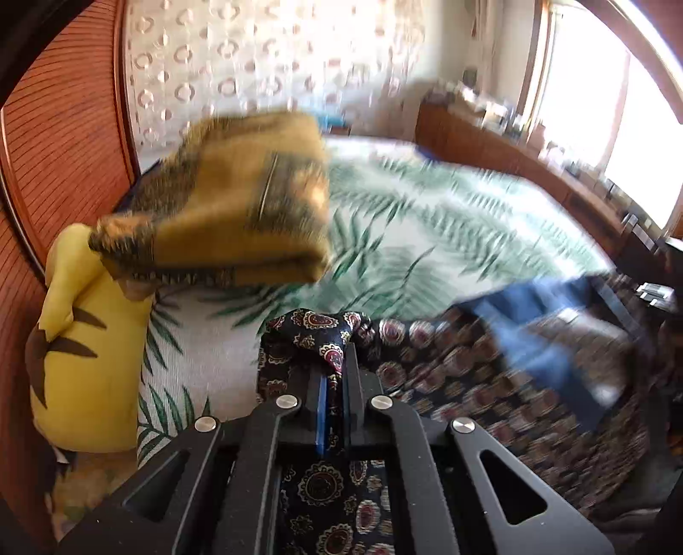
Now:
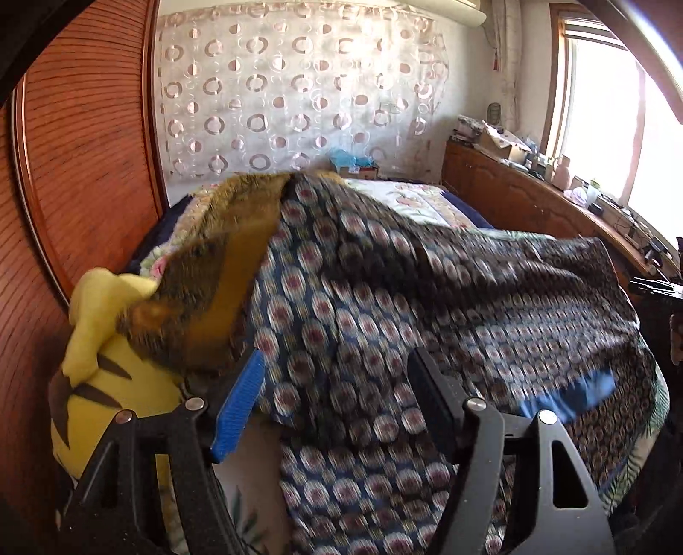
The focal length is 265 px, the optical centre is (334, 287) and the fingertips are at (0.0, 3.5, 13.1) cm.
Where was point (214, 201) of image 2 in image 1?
[187, 138]
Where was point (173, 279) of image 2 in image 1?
[146, 197]
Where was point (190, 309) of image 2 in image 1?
[162, 215]
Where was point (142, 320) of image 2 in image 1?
[114, 229]
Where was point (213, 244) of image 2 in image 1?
[186, 161]
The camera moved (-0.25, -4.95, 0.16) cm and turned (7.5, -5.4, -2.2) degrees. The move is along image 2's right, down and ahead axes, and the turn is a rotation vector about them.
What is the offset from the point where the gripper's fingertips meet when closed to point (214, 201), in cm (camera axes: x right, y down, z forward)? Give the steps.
Match in image 1: (187, 138)
Lens distortion: too large to triangulate
Estimated depth ≈ 29.1 cm
Right of the camera ≈ -14.9 cm
Down from the camera ≈ -10.7 cm
Offset = (right, down, depth) − fingertips = (-14.9, -10.7, 29.1) − (0.0, 3.5, 13.1) = (-14.9, -14.2, 16.0) cm
Is that point where the fingertips would close? no
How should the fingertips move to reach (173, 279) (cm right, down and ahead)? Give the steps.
Match in image 1: (146, 197)
Lens distortion: too large to triangulate
Estimated depth ≈ 18.7 cm
Right of the camera ≈ -13.2 cm
Down from the camera ≈ -0.7 cm
Offset = (right, down, depth) − fingertips = (-13.2, -0.7, 18.7) − (0.0, 3.5, 13.1) = (-13.2, -4.2, 5.6) cm
Is that point where the fingertips would close? no
